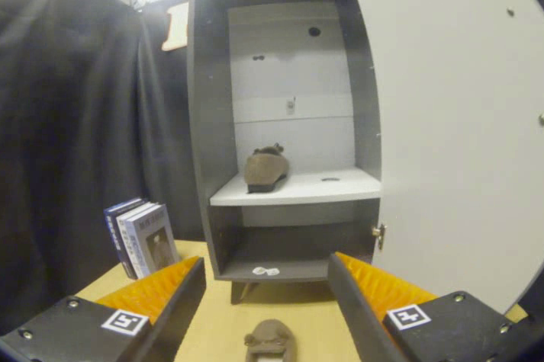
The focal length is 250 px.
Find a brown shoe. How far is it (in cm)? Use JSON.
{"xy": [266, 164], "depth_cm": 49.1}
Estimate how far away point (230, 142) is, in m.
0.692
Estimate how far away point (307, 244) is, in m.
0.649
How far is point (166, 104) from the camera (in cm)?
88.7
